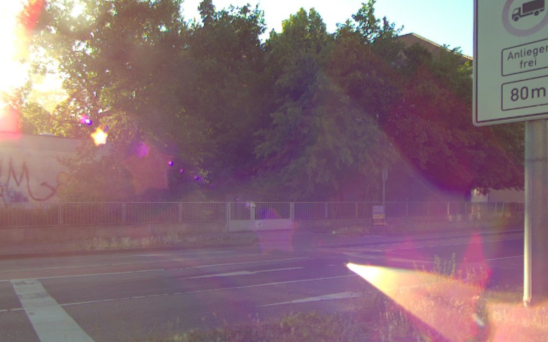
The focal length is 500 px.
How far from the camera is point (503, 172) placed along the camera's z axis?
36308 mm

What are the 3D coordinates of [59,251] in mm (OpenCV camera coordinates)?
(-6434, 2325, 14393)

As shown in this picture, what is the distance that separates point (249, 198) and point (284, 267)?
12237 millimetres

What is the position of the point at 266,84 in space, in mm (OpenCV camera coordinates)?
(-546, -5202, 31604)

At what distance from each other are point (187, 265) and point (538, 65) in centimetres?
781

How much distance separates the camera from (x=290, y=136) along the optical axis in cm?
2782

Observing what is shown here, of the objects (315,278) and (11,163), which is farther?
(11,163)

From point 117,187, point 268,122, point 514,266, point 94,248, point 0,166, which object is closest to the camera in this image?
point 514,266

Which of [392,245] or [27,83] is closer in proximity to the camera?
[392,245]

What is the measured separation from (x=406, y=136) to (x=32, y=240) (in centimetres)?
1998

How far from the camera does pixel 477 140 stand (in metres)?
30.8

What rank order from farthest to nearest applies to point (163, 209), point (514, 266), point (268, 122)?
1. point (268, 122)
2. point (163, 209)
3. point (514, 266)

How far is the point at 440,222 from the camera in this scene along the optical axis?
26405mm

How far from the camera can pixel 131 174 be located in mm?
19062

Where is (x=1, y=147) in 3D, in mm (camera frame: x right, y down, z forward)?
(-15089, -1282, 26446)

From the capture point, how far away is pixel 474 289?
667cm

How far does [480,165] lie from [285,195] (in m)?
12.5

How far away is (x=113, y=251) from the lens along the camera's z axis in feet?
47.2

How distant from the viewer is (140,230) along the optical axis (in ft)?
63.1

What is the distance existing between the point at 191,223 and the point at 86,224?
4552mm

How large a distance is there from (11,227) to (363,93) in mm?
17513

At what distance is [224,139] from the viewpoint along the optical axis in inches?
1335

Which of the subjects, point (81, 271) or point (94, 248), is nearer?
point (81, 271)
